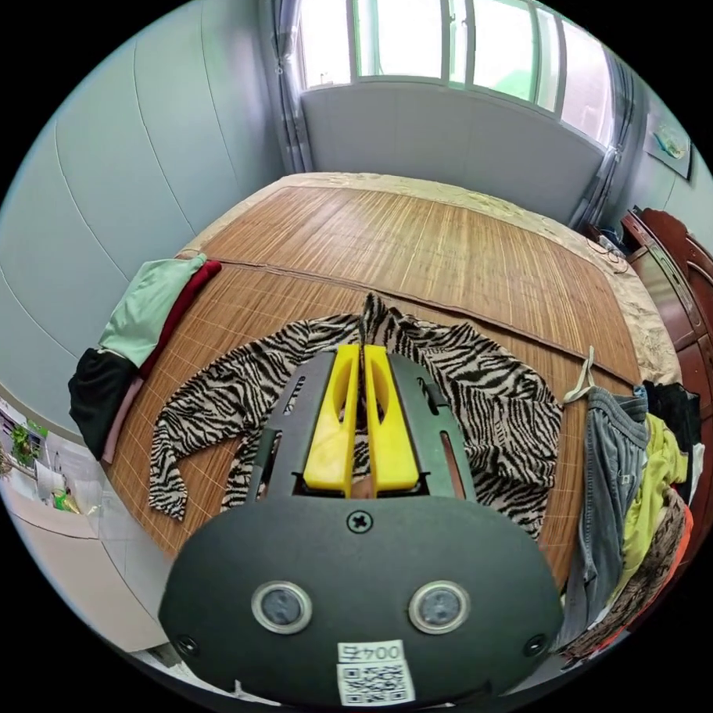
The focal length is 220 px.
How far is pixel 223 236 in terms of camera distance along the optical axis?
71.0 centimetres

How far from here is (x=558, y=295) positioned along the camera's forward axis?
0.45 metres

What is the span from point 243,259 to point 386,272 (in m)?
0.45

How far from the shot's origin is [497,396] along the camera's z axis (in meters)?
0.35

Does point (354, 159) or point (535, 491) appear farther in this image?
point (354, 159)

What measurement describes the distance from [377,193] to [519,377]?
87.1 cm

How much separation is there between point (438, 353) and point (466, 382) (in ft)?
0.25

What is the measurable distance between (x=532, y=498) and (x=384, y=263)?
0.61 meters

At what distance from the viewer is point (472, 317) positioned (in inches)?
17.16

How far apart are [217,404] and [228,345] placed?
14.5cm

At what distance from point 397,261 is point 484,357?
32.5 centimetres

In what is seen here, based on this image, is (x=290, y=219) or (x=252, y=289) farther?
(x=290, y=219)

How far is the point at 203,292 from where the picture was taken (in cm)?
55.8

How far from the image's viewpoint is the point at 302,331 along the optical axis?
1.399ft

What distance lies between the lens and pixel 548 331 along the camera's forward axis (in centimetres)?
39.8

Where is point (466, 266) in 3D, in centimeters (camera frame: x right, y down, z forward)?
(29.2, -24.3, 51.1)

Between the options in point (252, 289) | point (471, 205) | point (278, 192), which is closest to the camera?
point (252, 289)

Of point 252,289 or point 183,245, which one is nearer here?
point 252,289

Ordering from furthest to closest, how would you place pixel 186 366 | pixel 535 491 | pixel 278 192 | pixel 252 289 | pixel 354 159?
pixel 354 159 → pixel 278 192 → pixel 252 289 → pixel 186 366 → pixel 535 491

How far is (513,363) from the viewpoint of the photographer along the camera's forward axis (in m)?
0.37

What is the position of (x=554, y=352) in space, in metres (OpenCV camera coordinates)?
(0.457, -0.009, 0.377)

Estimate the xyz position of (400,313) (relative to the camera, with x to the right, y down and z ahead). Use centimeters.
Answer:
(8.9, -8.7, 43.1)

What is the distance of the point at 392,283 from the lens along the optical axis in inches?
19.53
